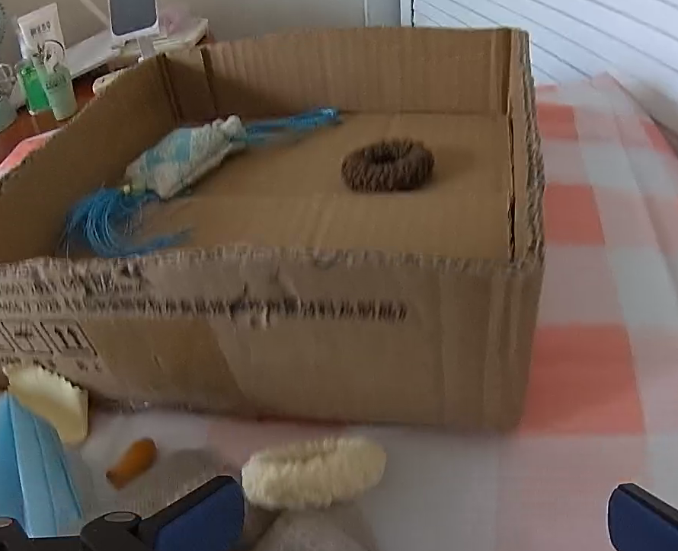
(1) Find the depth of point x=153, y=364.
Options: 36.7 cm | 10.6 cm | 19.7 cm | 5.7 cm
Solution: 19.7 cm
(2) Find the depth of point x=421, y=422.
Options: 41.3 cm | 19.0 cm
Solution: 19.0 cm
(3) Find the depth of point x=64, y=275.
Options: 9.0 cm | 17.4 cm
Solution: 17.4 cm
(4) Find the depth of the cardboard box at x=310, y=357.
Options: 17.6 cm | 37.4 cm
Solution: 17.6 cm
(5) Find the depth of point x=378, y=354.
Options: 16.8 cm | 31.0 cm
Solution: 16.8 cm
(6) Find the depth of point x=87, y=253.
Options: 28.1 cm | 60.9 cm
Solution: 28.1 cm
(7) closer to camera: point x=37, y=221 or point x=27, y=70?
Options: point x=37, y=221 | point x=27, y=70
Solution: point x=37, y=221
